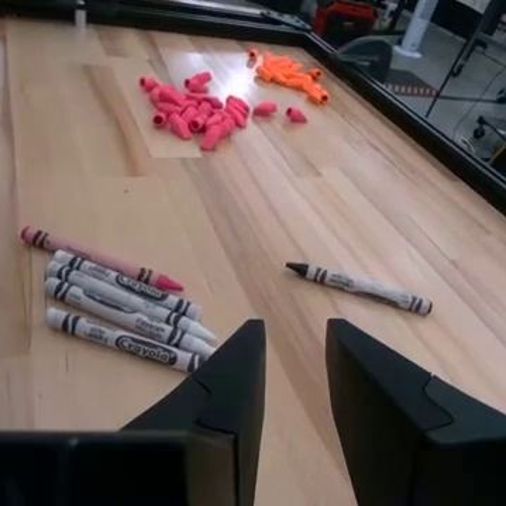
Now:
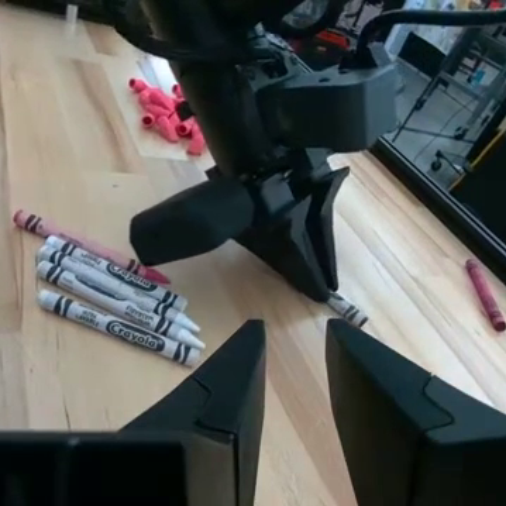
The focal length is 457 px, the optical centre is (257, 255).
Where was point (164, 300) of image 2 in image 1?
[176, 309]
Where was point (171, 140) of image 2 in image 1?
[183, 137]
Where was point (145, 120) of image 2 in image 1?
[156, 119]
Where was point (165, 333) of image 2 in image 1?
[178, 344]
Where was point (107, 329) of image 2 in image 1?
[117, 344]
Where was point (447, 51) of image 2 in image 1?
[483, 9]
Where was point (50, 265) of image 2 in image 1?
[57, 282]
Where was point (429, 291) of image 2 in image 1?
[470, 274]
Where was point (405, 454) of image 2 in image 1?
on the gripper
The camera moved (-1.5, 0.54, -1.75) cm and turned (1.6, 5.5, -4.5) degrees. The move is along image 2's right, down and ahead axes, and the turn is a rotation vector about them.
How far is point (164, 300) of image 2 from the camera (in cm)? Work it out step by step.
Match in image 1: (176, 309)
Lens distortion: small
Without the rotation = (176, 309) rotated by (-1.6, -5.5, 4.5) degrees = (125, 315)
Parallax in x = 125 - 164 = -39 px
Pixels from centre = 125 - 257 = -132 px
Depth = (focal length * move right - pixels from centre * move ahead) / parallax = (457 * (-1.5) - (-132) * (-1.75)) / (-39) = (-685.5 - 231) / (-39) = -916.5 / (-39) = 23.5 cm
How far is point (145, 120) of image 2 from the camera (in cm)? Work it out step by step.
Match in image 1: (156, 119)
Lens distortion: small
Without the rotation = (156, 119) rotated by (-1.6, -5.5, 4.5) degrees = (121, 120)
Parallax in x = 121 - 145 = -24 px
Pixels from centre = 121 - 257 = -136 px
Depth = (focal length * move right - pixels from centre * move ahead) / parallax = (457 * (-1.5) - (-136) * (-1.75)) / (-24) = (-685.5 - 238) / (-24) = -923.5 / (-24) = 38.5 cm
